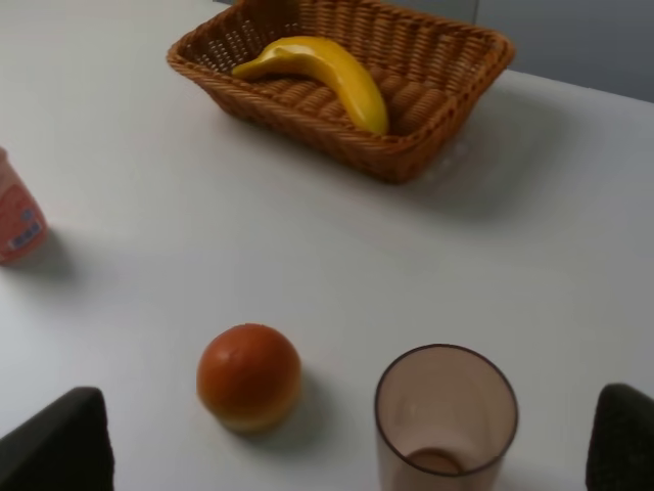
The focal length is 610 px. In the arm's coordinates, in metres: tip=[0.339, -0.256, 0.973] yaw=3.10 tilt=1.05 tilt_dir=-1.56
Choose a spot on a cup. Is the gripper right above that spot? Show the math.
Cup: at (447, 419)
Spot straight below the gripper: below the image
Error right in the image ≈ 0.044 m
Error up in the image ≈ 0.091 m
Image right, in the arm's axes = (cos(yaw), sin(yaw)) = (cos(3.10), sin(3.10)) = (-0.999, 0.042)
Image up, in the arm's axes = (-sin(yaw), cos(yaw)) = (-0.042, -0.999)
Move = error right * image right + error up * image up = 0.044 * (-0.999, 0.042) + 0.091 * (-0.042, -0.999) = (-0.048, -0.089) m
New position = tip + move = (0.339, -0.256) + (-0.048, -0.089) = (0.291, -0.345) m
Length of the move = sqrt((-0.048)^2 + (-0.089)^2) = 0.101 m
Lined up (within 0.02 m)? 0.101 >= 0.02, so no
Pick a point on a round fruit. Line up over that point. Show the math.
Round fruit: at (250, 375)
Spot straight below the gripper: below the image
Error right in the image ≈ -0.069 m
Error up in the image ≈ 0.117 m
Image right, in the arm's axes = (cos(yaw), sin(yaw)) = (cos(3.10), sin(3.10)) = (-0.999, 0.042)
Image up, in the arm's axes = (-sin(yaw), cos(yaw)) = (-0.042, -0.999)
Move = error right * image right + error up * image up = -0.069 * (-0.999, 0.042) + 0.117 * (-0.042, -0.999) = (0.064, -0.120) m
New position = tip + move = (0.339, -0.256) + (0.064, -0.120) = (0.403, -0.376) m
Length of the move = sqrt(0.064^2 + (-0.120)^2) = 0.136 m
Already lined up (within 0.02 m)? 0.136 >= 0.02, so no
